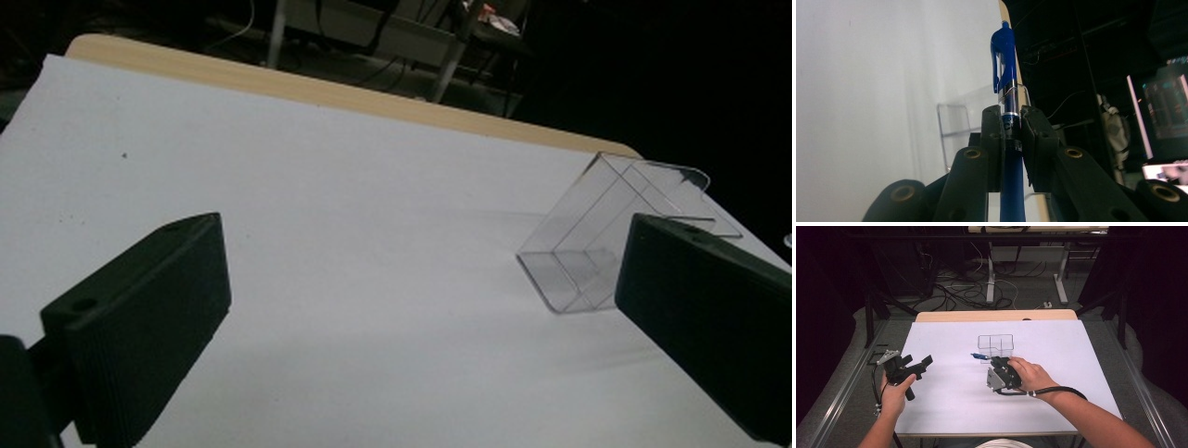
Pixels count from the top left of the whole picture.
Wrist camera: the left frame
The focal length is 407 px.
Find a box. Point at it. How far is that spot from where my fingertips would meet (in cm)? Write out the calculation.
Where the fingertips would meet: at (432, 231), depth ≈ 11.2 cm
Box: at (600, 232), depth ≈ 25.8 cm
Forward = object depth - fingertip depth = 25.8 - 11.2 = 14.6 cm
Right of the fingertips ≈ 12.1 cm
Down from the fingertips ≈ 0.3 cm
Distance = sqrt(forward^2 + right^2 + down^2) = sqrt(14.6^2 + 12.1^2 + 0.3^2) = 19.0 cm
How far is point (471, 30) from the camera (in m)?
1.722
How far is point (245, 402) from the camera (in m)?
0.178
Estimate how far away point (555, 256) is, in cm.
29.2
